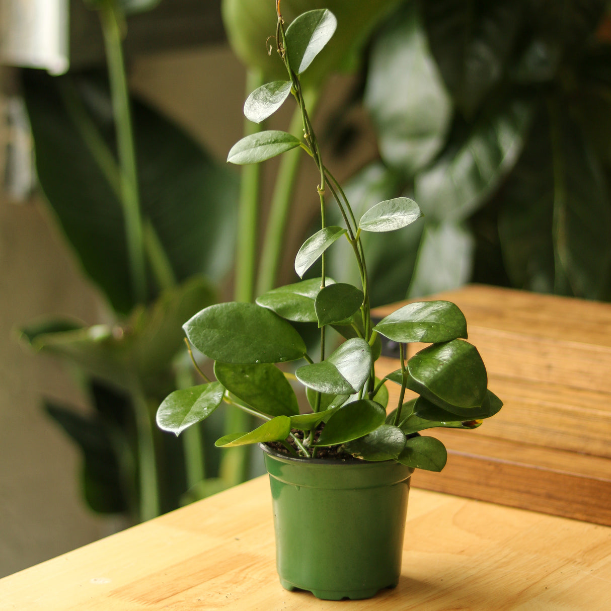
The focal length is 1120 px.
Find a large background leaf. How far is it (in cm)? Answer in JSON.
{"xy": [162, 184], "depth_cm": 145.3}
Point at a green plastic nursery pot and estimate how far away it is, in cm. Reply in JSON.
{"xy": [337, 524], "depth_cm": 76.0}
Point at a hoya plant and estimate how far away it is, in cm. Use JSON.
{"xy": [336, 320], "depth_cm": 73.4}
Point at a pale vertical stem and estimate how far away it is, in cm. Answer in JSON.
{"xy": [244, 290], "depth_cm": 132.8}
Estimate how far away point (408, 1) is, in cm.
131.1
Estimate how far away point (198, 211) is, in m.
1.450
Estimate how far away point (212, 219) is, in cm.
144.6
